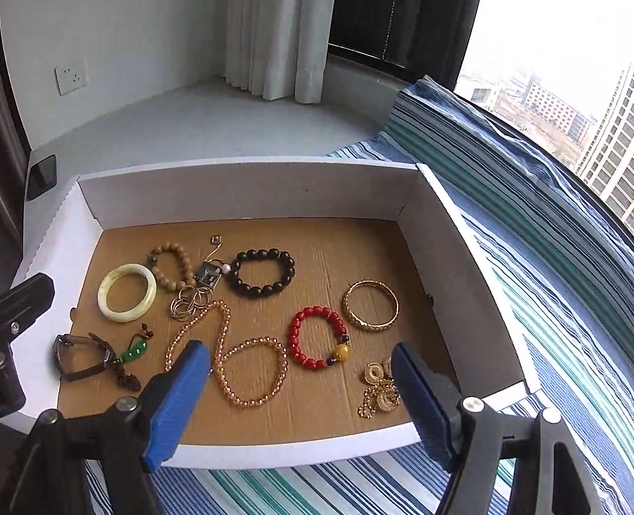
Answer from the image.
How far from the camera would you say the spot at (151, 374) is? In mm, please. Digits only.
230

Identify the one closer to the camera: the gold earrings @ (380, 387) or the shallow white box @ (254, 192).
gold earrings

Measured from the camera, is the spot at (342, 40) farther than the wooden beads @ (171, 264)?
Yes.

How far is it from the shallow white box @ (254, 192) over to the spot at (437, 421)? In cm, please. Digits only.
32.7

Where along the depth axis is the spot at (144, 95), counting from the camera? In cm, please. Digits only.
68.4

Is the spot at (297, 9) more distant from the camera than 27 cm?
Yes.

